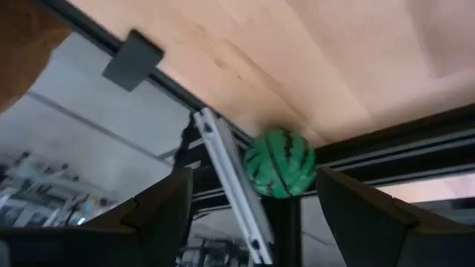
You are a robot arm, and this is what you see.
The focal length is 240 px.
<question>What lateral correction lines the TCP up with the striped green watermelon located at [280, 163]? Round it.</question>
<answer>1 inch right</answer>
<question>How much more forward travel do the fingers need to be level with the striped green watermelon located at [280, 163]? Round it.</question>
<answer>~3 inches</answer>
